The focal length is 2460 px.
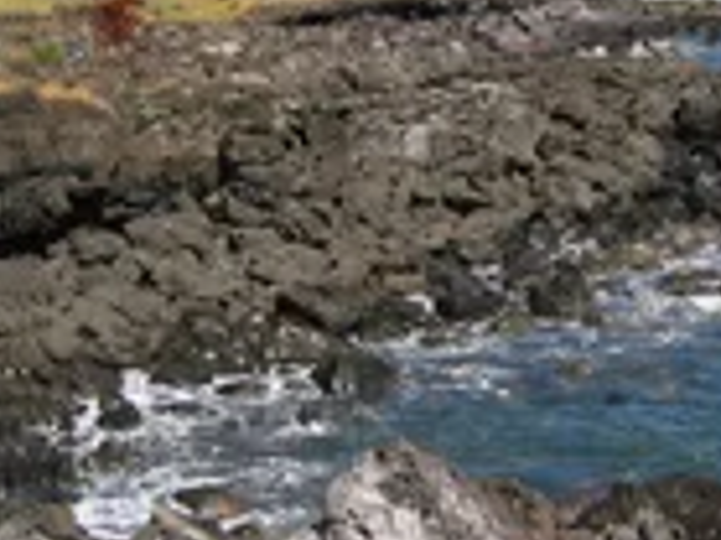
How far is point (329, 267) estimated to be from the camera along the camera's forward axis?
3811 centimetres

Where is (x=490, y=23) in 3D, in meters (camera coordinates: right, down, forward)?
(3.66, -7.06, 71.36)

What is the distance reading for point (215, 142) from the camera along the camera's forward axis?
3909 centimetres

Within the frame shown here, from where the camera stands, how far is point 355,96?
50686mm

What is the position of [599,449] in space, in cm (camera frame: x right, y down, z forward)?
(295, 224, 3123)

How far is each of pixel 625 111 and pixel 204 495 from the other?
1002 inches

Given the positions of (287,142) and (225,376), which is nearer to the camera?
(225,376)

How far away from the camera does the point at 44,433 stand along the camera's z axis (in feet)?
101

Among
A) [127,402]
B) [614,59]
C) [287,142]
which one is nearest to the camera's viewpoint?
[127,402]

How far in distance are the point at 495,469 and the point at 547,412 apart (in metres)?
2.86

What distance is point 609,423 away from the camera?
3238cm

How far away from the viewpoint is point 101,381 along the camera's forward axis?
107 ft

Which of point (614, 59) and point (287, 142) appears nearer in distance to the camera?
point (287, 142)

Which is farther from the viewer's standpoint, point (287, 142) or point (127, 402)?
point (287, 142)

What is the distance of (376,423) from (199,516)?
238 inches

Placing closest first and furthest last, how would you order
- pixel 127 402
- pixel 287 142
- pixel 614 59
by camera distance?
pixel 127 402 → pixel 287 142 → pixel 614 59

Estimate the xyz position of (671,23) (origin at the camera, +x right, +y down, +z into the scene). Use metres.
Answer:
(9.79, -7.82, 79.58)

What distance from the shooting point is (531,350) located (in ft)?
119

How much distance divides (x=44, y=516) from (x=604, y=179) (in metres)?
21.9

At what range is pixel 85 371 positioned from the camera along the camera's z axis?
107ft

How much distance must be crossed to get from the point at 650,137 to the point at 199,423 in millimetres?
20548

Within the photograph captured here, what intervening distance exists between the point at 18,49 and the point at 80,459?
24750 millimetres

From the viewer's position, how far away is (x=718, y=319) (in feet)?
127
